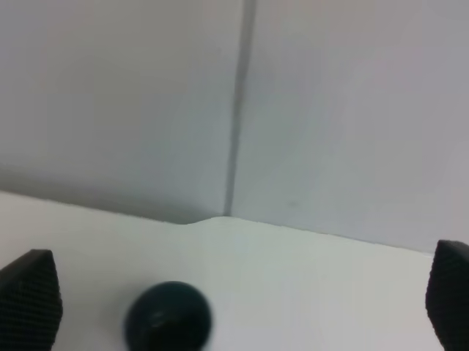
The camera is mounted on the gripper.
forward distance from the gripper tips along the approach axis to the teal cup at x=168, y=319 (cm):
21
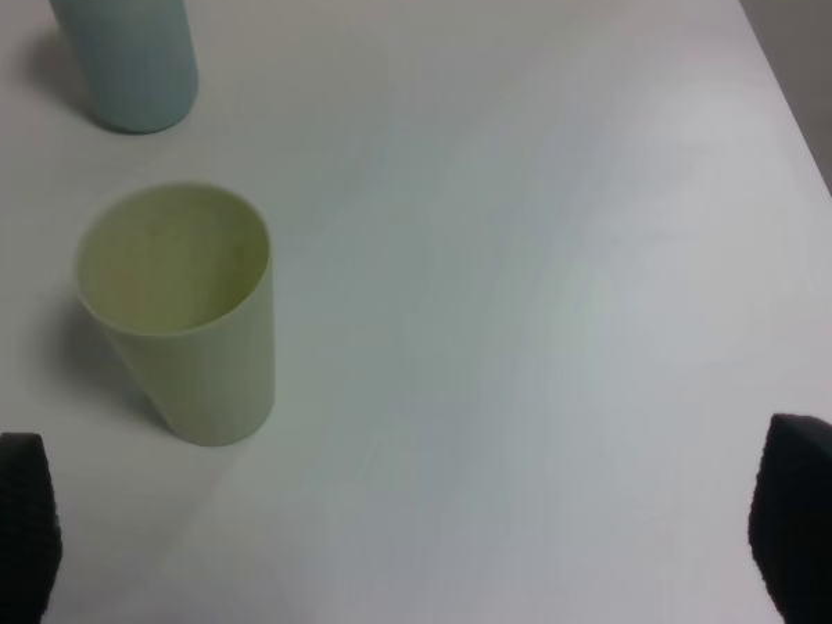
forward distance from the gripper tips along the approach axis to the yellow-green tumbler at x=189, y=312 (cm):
26
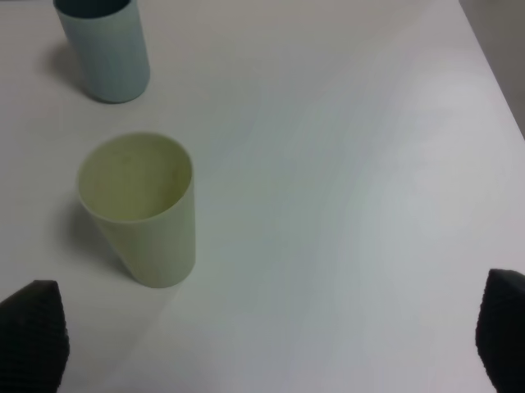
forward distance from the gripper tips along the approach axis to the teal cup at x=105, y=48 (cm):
37
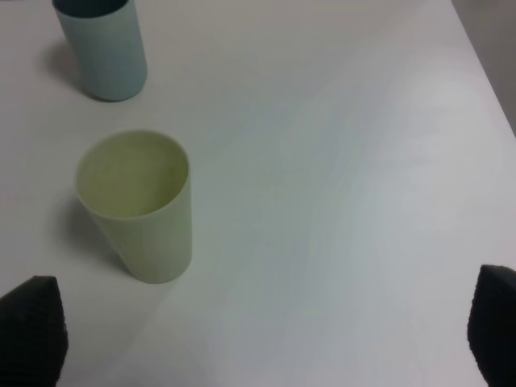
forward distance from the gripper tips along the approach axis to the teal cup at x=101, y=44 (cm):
37
